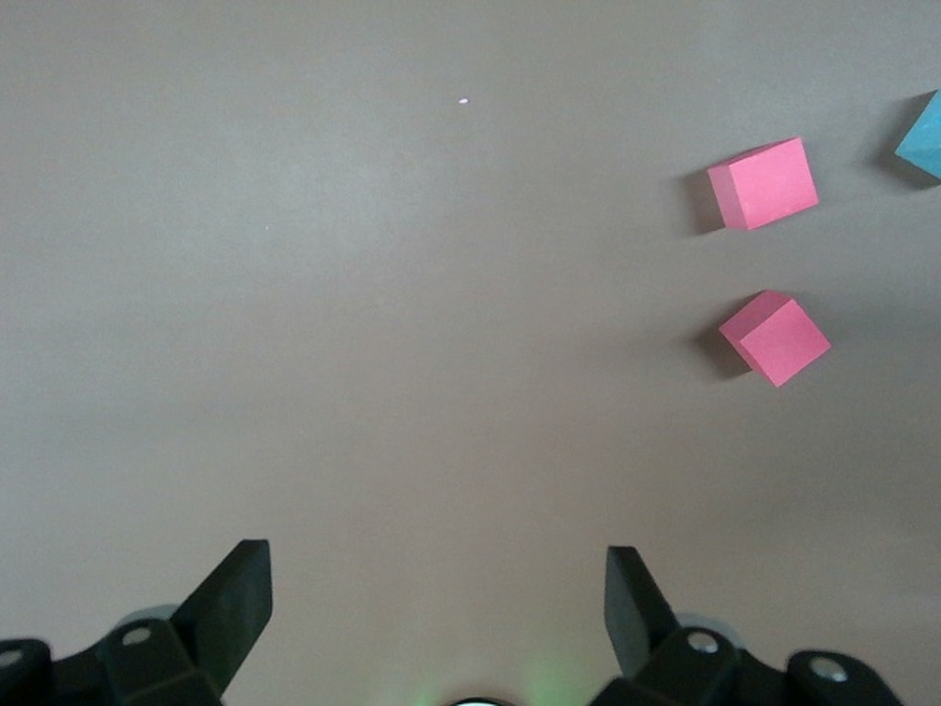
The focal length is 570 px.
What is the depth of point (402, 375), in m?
0.612
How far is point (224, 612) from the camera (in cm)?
12.3
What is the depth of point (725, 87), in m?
0.519
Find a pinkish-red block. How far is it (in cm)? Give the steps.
Location: (772, 331)
Edges: (748, 305), (801, 368)
Span in pixels = sqrt((801 - 748)**2 + (368 - 305)**2) = 82 px
Real span ~ 7.6 cm
Depth = focal length * real span / span in pixels = 570 * 7.6 / 82 = 52.8 cm
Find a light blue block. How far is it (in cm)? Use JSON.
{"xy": [919, 147], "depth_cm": 49.2}
